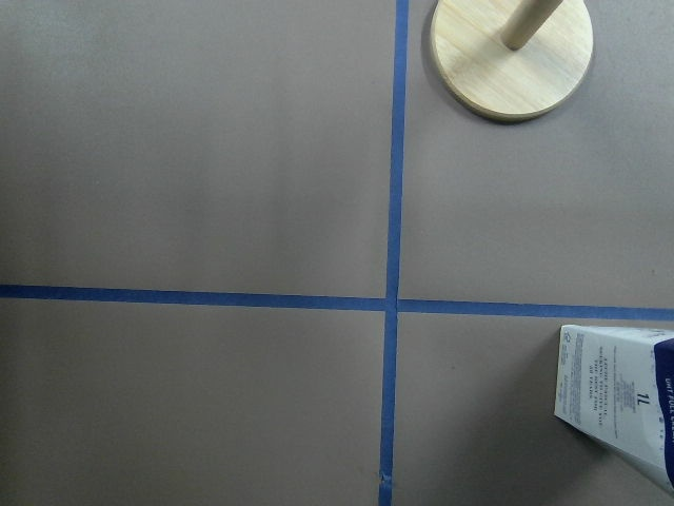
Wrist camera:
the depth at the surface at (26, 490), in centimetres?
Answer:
That's 37.3 cm.
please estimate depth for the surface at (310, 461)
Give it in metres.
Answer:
Depth: 0.376 m.
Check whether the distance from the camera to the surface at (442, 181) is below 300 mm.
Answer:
nope
